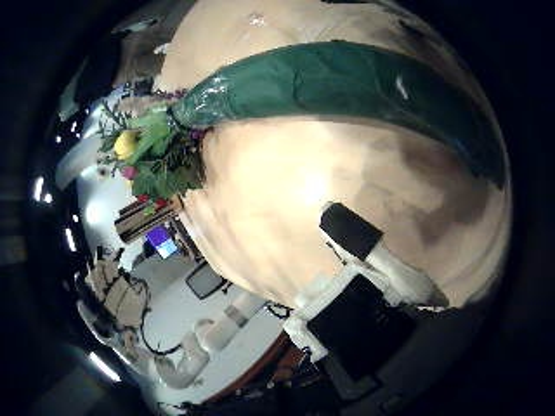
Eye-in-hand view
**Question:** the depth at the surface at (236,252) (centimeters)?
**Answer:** 30.3

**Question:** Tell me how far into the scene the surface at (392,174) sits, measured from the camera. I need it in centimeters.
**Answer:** 6.9

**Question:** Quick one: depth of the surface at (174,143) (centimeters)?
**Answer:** 14.3

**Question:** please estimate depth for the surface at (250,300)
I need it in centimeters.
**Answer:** 42.5

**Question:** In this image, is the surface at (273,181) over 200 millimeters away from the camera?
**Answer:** No.

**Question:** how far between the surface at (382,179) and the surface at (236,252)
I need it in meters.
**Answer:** 0.310

